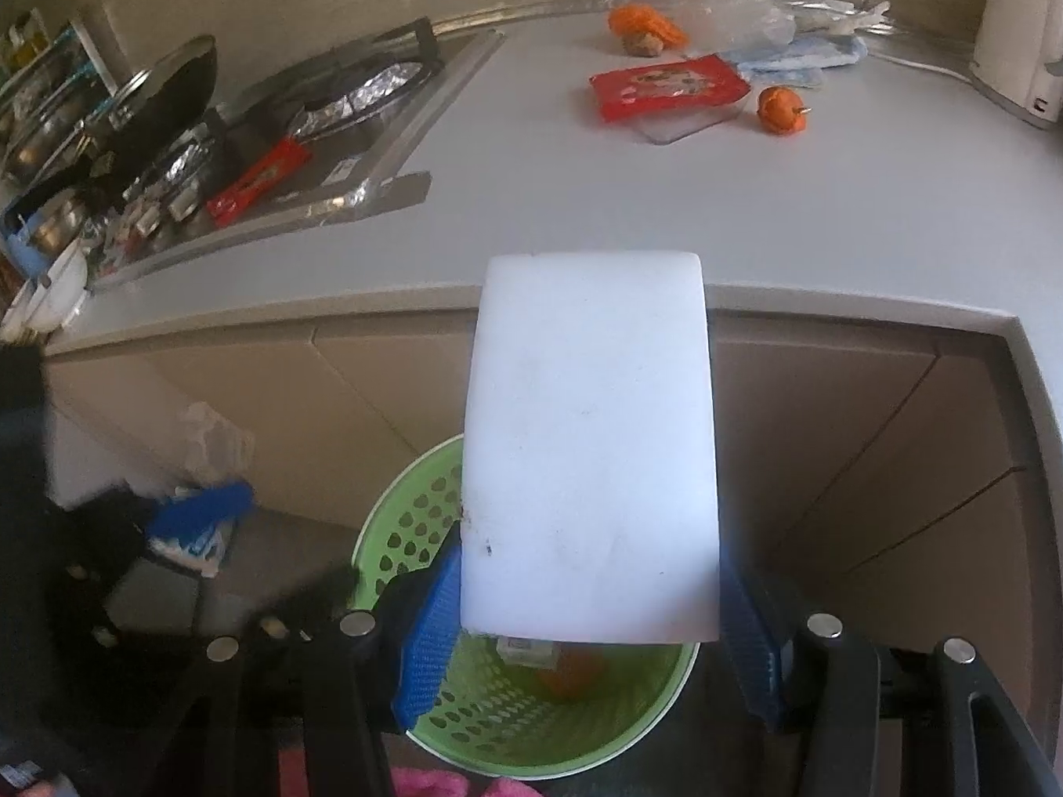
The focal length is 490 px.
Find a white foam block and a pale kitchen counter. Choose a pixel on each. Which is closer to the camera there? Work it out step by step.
White foam block: at (591, 443), depth ≈ 10.9 cm
Pale kitchen counter: at (826, 208), depth ≈ 24.6 cm
Compare the depths: 10.9 < 24.6
Answer: white foam block
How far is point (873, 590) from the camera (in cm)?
39.8
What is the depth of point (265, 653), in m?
0.064
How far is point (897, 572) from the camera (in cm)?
35.4
